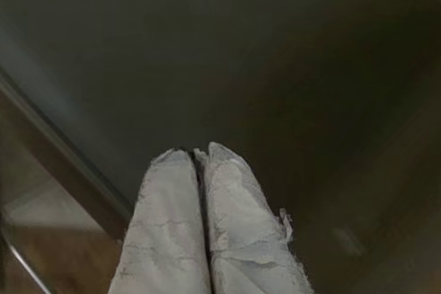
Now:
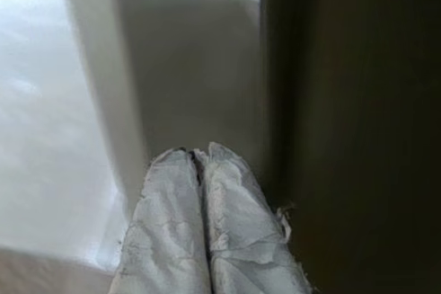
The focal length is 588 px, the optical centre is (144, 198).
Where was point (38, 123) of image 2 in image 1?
out of view
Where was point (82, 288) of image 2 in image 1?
out of view
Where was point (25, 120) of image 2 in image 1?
out of view
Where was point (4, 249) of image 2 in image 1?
out of view
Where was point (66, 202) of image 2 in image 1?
out of view
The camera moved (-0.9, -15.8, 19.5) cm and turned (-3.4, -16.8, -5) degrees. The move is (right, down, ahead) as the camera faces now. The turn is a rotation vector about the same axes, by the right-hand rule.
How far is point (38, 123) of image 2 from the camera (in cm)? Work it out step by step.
Match in image 1: out of view, so can't triangulate
Depth by eye ~ 107.2 cm
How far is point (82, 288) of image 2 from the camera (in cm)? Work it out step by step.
Match in image 1: out of view, so can't triangulate
Depth by eye ~ 89.6 cm
